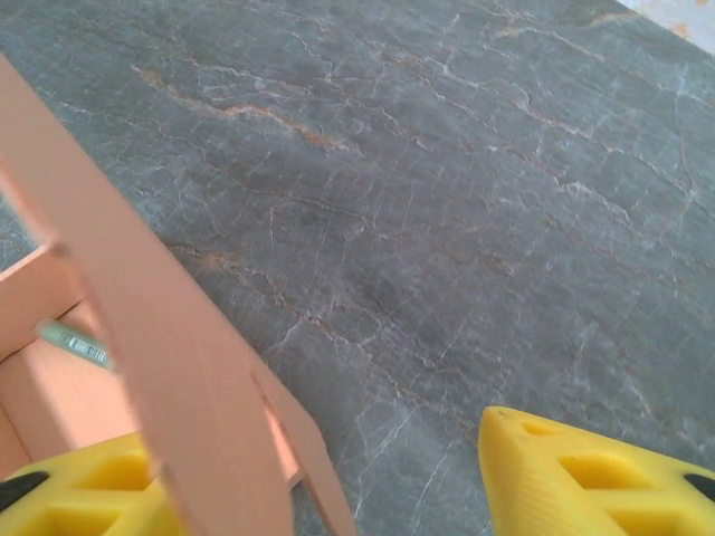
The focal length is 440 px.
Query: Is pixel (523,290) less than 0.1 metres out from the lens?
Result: No.
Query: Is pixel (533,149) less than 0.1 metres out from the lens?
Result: No.
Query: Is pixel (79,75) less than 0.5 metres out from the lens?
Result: Yes.
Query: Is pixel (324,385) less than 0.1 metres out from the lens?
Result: No.
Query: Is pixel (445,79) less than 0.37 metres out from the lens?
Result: Yes.
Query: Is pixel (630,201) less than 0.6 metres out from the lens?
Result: Yes.
